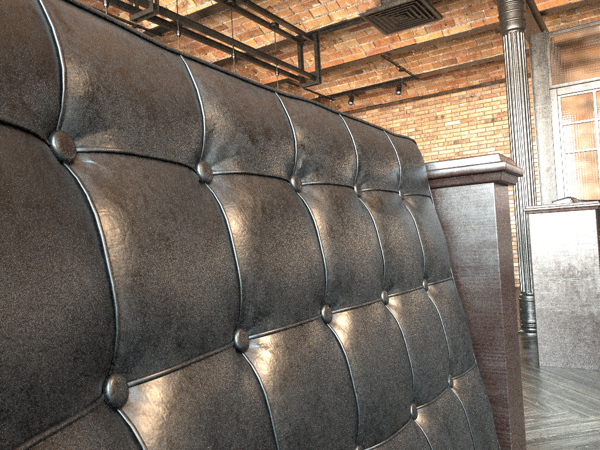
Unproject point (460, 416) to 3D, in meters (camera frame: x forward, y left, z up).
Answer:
(0.88, -0.27, -0.32)

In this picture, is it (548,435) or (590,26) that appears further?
(590,26)

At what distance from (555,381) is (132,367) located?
11.7 ft

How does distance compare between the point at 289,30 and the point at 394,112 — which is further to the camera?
the point at 394,112

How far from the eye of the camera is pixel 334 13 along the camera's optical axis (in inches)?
233

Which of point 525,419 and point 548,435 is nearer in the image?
point 548,435

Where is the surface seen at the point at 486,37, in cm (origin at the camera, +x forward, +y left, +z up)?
(722, -259, 261)

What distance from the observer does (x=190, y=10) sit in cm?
553

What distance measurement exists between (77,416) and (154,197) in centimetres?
18

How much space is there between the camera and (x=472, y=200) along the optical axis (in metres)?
1.09

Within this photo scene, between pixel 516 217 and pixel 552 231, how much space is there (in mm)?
1323

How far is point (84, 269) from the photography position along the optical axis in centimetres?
32

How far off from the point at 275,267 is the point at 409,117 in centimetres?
985

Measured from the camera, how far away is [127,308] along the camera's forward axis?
0.36 metres

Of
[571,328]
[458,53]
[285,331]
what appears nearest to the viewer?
[285,331]

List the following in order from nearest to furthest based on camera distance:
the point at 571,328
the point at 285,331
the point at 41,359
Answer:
the point at 41,359
the point at 285,331
the point at 571,328

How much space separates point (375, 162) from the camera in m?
0.87

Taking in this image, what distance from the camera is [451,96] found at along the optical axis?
948 cm

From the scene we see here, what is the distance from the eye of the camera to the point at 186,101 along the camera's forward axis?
0.51 meters

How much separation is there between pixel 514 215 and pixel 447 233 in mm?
8489

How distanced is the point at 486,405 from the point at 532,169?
4428 mm

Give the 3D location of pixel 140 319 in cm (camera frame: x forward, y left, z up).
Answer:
(37, 11, -7)

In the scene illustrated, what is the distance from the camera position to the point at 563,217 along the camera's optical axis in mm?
3651
